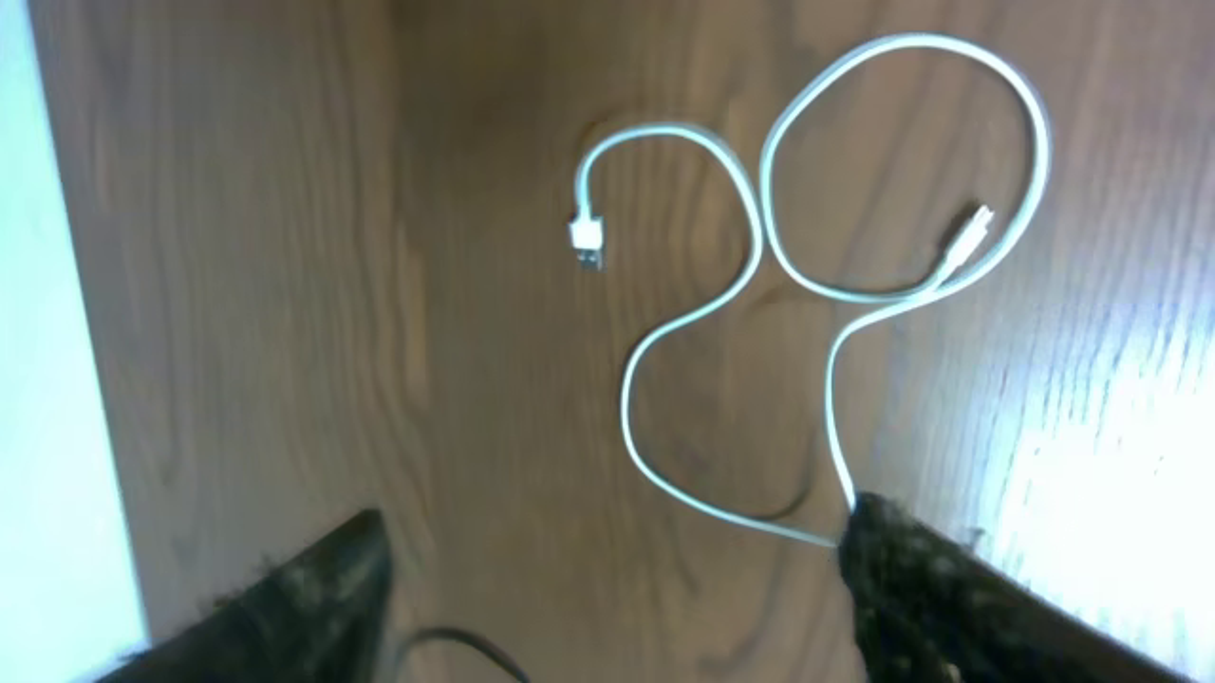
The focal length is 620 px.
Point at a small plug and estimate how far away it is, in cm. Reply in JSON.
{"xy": [583, 226], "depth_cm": 31.8}
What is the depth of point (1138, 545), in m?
0.26
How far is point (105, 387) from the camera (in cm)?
52.5
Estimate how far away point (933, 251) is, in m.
0.26
